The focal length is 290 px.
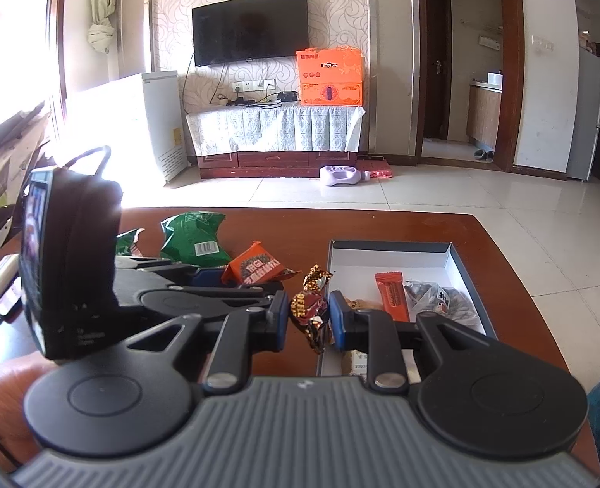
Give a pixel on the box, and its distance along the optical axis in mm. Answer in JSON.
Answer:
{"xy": [455, 260], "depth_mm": 335}

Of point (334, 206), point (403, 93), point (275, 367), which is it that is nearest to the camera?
point (275, 367)

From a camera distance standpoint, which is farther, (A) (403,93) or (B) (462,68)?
(B) (462,68)

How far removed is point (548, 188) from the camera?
175.6 cm

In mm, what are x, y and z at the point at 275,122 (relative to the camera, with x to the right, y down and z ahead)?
(-161, -782, 1735)

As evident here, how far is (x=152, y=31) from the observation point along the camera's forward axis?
5.609ft

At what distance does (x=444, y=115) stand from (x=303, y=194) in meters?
2.466

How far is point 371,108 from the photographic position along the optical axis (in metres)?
1.953

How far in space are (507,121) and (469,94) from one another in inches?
42.93

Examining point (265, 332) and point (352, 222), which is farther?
point (352, 222)

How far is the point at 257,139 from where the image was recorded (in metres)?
1.822

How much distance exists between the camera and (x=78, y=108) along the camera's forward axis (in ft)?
4.880

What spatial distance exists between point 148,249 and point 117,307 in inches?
15.44

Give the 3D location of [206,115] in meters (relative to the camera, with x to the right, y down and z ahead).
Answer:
(-0.645, -0.867, 1.753)

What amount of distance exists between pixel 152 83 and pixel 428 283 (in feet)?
6.658

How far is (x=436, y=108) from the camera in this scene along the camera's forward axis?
2.928 m

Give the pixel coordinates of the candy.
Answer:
(311,313)

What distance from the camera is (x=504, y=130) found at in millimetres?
1978

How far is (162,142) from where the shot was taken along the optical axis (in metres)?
1.828
